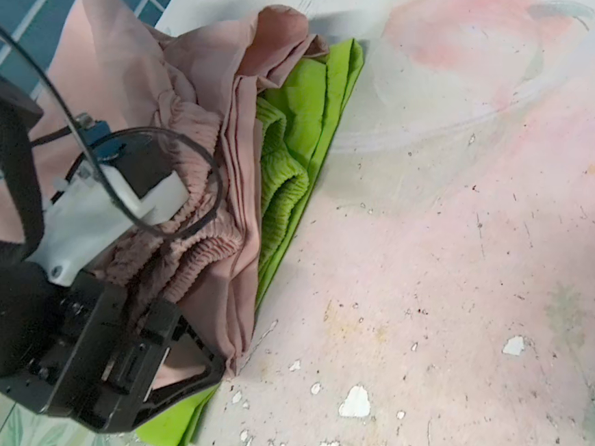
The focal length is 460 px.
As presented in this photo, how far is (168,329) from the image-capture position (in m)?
0.28

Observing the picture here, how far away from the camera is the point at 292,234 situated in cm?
36.3

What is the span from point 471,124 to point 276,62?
17.6 centimetres

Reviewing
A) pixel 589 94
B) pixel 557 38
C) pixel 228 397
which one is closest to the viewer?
pixel 589 94

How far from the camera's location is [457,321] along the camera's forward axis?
0.816 feet

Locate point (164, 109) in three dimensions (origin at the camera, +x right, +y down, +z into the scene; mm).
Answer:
(-80, -69, 348)

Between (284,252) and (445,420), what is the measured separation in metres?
0.17

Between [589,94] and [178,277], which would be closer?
[589,94]

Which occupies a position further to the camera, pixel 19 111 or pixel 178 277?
pixel 178 277

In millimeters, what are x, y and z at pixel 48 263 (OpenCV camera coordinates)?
(-112, 19, 270)

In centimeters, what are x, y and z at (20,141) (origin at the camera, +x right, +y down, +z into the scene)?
(-10.3, -3.0, 23.0)

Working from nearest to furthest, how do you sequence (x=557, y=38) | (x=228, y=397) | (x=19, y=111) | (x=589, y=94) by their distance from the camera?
(x=19, y=111)
(x=589, y=94)
(x=557, y=38)
(x=228, y=397)

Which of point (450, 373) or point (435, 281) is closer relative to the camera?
point (450, 373)

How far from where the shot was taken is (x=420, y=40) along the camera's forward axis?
0.37m

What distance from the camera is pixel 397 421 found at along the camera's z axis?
249 millimetres

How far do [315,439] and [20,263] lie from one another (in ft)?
0.55

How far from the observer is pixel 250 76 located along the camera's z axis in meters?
0.37

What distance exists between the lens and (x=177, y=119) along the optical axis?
1.104 ft

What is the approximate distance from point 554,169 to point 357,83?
0.636 feet

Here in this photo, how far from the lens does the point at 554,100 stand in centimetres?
26.5

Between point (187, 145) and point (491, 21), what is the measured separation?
22.8 cm

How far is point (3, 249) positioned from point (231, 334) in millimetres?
132

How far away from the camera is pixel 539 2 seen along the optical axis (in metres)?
0.30
